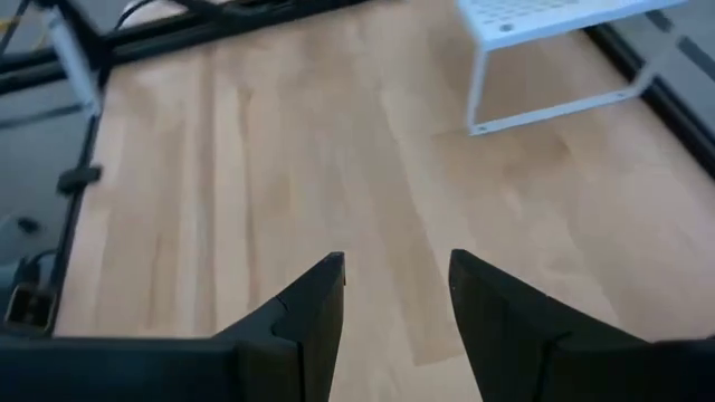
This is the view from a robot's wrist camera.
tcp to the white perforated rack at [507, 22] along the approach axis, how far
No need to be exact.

about 27 cm

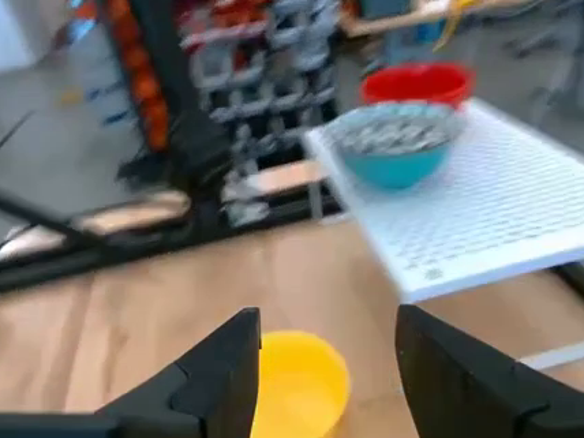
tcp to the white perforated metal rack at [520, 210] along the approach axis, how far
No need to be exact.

about 25 cm

